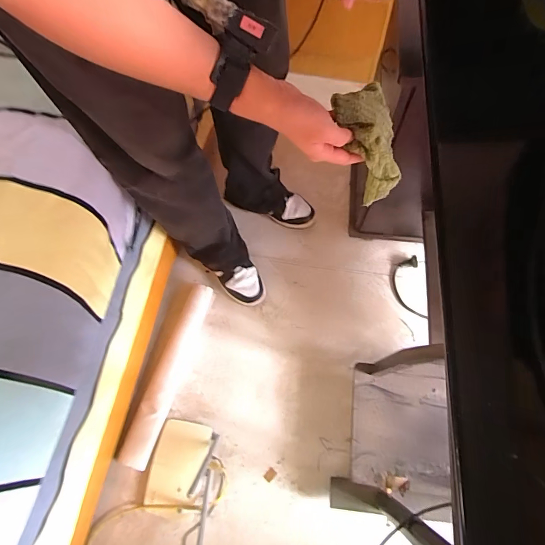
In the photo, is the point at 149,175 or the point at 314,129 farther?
the point at 149,175

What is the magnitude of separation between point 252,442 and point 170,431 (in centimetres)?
19.8

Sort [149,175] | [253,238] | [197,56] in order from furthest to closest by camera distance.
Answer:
[253,238] → [149,175] → [197,56]

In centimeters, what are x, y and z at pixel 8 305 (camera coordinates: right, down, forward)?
(-36.5, 4.6, 47.7)

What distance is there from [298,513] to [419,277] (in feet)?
2.126

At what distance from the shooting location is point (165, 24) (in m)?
0.339

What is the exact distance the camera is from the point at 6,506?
463 mm

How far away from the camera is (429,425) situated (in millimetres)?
738

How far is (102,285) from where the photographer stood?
23.88 inches

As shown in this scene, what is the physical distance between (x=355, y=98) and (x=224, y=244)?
47.3cm

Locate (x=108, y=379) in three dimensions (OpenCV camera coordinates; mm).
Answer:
(-316, 206, 664)

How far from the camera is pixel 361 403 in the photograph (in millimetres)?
764

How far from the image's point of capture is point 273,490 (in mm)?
798

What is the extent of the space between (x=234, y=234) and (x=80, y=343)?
1.478ft

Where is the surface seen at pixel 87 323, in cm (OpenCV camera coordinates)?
(-31.6, 8.6, 58.8)

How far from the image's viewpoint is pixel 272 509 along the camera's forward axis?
0.781m

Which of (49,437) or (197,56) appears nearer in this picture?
(197,56)

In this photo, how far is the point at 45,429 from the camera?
505 millimetres

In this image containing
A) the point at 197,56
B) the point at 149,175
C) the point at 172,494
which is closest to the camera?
the point at 197,56

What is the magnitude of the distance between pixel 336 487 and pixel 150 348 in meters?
0.544

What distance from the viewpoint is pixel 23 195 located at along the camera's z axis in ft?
1.613

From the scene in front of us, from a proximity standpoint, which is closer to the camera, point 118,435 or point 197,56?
point 197,56

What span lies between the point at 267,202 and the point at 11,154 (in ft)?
1.898
